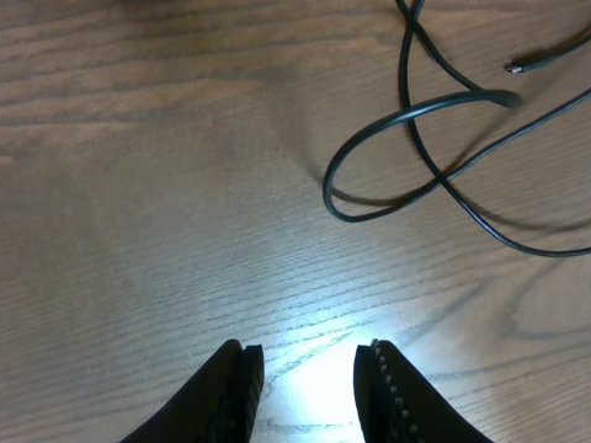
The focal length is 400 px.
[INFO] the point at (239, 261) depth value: 10.8 in.
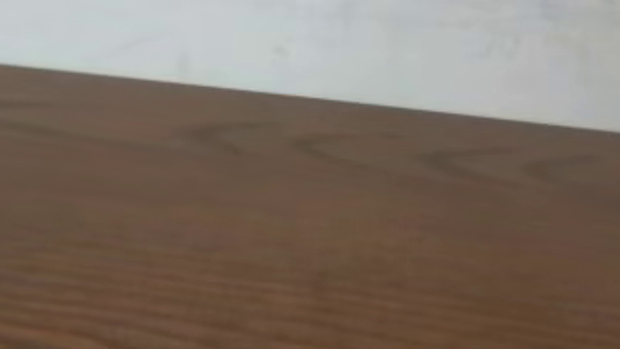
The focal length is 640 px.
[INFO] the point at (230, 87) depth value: 23.6 in.
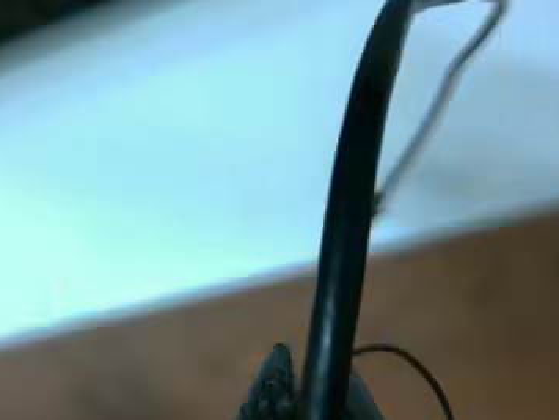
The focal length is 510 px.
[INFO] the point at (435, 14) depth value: 15.7 in.
